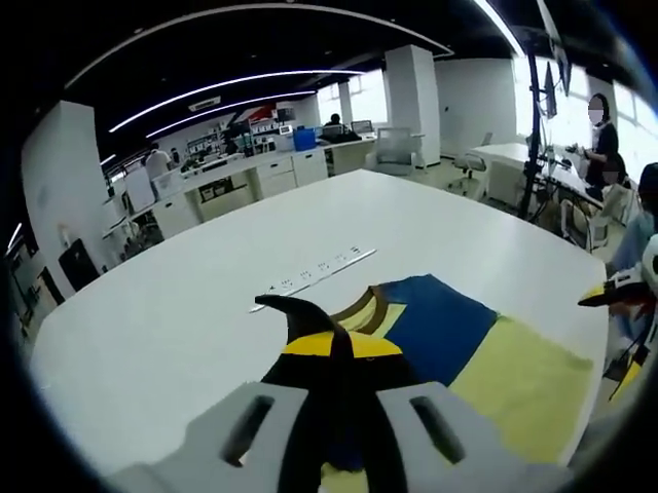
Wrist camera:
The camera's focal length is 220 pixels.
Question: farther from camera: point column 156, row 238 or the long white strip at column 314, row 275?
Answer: It would be point column 156, row 238.

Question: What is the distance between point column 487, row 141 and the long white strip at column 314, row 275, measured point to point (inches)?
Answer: Around 127.2 in, point to point.

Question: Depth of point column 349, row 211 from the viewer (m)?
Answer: Roughly 0.669 m.

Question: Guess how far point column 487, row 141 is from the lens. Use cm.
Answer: Close to 229.6 cm.

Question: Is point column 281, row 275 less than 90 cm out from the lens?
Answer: yes

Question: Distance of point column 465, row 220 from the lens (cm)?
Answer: Roughly 53.6 cm from the viewpoint.

